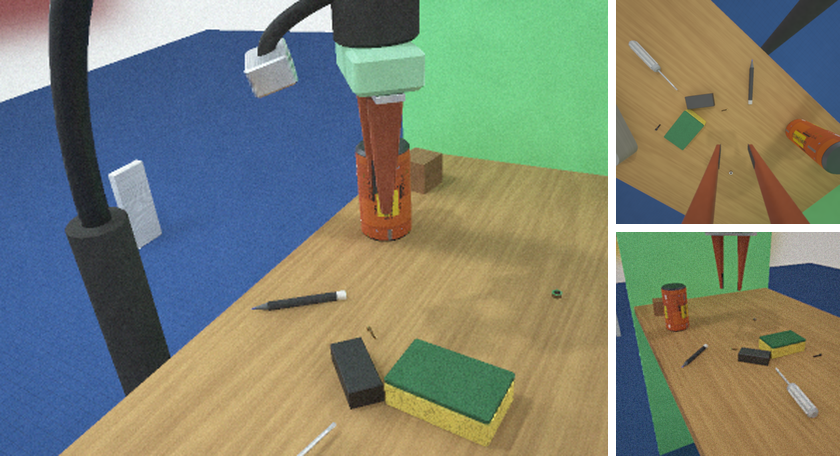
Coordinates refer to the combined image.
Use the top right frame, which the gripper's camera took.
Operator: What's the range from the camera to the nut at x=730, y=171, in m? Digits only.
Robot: 0.316
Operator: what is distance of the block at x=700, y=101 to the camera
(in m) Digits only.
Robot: 0.246
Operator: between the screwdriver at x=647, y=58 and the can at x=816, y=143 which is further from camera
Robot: screwdriver
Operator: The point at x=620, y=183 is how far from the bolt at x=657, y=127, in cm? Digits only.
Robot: 179.9
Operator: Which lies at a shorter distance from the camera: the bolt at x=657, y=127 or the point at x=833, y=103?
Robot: bolt at x=657, y=127
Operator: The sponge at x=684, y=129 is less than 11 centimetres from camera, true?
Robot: No
